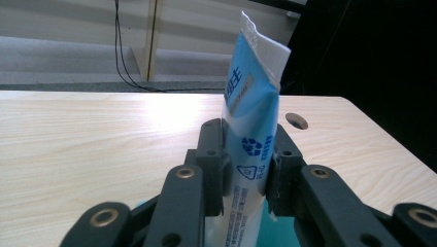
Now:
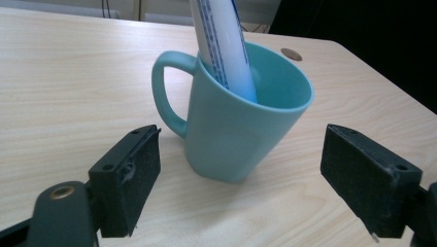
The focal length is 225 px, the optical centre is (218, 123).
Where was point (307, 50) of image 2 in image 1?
[313, 113]
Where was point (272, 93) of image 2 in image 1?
[266, 227]
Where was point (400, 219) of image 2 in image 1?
on the gripper
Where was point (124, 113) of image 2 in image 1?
hidden
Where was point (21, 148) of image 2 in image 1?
out of view
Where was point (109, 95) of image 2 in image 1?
[92, 202]
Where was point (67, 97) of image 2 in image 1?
[44, 210]
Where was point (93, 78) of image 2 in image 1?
[77, 179]
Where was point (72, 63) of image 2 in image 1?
[59, 159]
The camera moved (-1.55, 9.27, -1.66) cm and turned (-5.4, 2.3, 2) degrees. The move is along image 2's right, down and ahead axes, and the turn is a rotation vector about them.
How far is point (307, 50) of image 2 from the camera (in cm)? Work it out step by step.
Same point in image 1: (313, 113)
Lens distortion: small
Corrected for the turn = (313, 113) rotated by (5.4, -2.3, -2) degrees = (303, 89)
Disparity in y = 89 - 50 = 39 px
Pixels from centre = 89 - 123 = -34 px
Depth = (focal length × move down - pixels from centre × move ahead) / disparity = (225 × 9.27 - (-34) × (-1.66)) / 39 = (2085.75 - 56.44) / 39 = 2029.31 / 39 = 52.0 cm
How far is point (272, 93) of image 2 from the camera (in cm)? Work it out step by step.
Same point in image 1: (266, 227)
Lens distortion: small
Corrected for the turn = (266, 227) rotated by (5.4, -2.3, -2) degrees = (258, 200)
Disparity in y = 200 - 93 = 107 px
Pixels from centre = 200 - 123 = 77 px
Depth = (focal length × move down - pixels from centre × move ahead) / disparity = (225 × 9.27 - 77 × (-1.66)) / 107 = (2085.75 - (-127.82)) / 107 = 2213.57 / 107 = 20.7 cm
